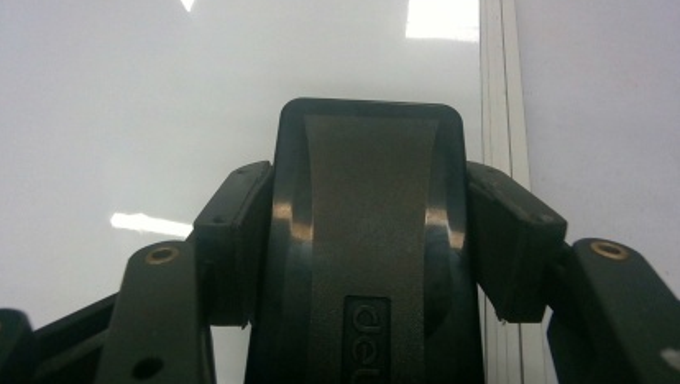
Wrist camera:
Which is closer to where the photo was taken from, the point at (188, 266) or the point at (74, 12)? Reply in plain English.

Of the point at (188, 266) and the point at (74, 12), the one in front from the camera's view is the point at (188, 266).

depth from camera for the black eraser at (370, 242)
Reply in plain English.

The depth of the black eraser at (370, 242) is 0.075 metres.

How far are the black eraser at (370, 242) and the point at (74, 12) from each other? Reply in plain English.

Going straight from the black eraser at (370, 242) to the point at (74, 12) covers 0.230 metres.

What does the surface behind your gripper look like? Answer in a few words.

White and glossy, with bright reflections

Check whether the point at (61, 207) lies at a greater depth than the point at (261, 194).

Yes.

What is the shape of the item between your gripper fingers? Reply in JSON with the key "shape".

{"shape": "rectangular with rounded corners"}

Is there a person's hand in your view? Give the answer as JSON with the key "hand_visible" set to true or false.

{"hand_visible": false}

